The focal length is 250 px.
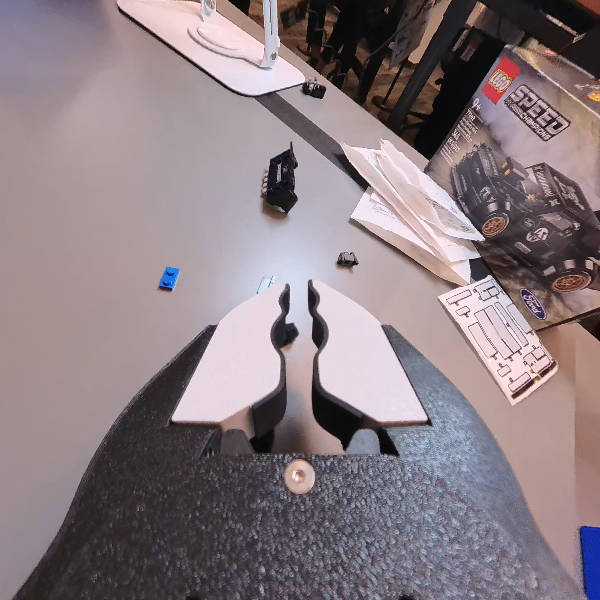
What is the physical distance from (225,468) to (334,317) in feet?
0.206

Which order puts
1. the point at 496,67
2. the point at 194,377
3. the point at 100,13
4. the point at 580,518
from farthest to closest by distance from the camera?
the point at 100,13 → the point at 496,67 → the point at 580,518 → the point at 194,377

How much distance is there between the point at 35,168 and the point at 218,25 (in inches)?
15.62

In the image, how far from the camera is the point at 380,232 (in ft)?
0.849

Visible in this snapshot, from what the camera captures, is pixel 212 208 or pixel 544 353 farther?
pixel 544 353

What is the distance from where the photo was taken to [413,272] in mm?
257

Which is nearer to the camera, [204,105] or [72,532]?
[72,532]

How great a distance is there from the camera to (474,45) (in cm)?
148.5

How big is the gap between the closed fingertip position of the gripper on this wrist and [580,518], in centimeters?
35.0

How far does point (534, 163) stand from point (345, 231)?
0.196 m

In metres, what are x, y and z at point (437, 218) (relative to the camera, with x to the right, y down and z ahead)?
(0.143, -0.085, 0.262)

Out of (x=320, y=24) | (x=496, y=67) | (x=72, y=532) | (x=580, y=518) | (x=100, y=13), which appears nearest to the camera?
(x=72, y=532)

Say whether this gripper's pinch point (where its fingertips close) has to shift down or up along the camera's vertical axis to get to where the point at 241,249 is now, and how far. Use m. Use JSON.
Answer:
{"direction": "up", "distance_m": 0.033}

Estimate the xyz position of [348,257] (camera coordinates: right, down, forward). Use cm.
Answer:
(4.4, -3.8, 22.5)

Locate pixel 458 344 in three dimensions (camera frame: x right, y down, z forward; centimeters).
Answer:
(14.3, 4.0, 22.7)

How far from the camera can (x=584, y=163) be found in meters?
0.215

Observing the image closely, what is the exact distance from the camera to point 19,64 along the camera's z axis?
0.223 meters

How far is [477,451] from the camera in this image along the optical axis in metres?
0.057

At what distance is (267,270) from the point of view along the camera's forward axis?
0.201 meters

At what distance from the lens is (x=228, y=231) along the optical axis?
0.207 m

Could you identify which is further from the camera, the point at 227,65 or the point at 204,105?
the point at 227,65

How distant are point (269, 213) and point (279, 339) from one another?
163 mm

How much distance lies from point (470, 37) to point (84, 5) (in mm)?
2118

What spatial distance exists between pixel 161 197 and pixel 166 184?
17 millimetres

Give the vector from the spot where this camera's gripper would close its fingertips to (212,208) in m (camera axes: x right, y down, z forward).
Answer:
(-0.074, -0.070, 0.069)

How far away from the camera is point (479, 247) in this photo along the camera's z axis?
1.022 feet

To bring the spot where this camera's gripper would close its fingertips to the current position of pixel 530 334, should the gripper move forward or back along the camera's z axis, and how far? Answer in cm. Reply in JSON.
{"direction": "forward", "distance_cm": 11.0}
